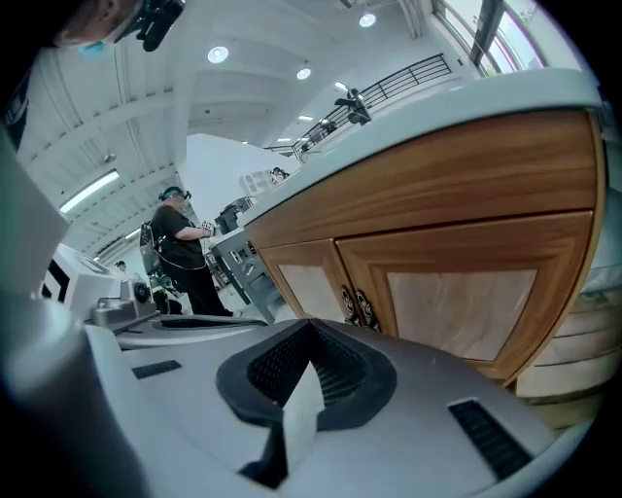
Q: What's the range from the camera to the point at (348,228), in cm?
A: 16.3 centimetres
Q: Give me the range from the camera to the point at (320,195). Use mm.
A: 163 millimetres
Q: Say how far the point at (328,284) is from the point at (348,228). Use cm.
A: 12.3 centimetres
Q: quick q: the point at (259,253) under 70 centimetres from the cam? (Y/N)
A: Y
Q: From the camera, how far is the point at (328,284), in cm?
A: 25.0 centimetres
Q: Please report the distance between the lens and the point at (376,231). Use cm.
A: 14.1 centimetres
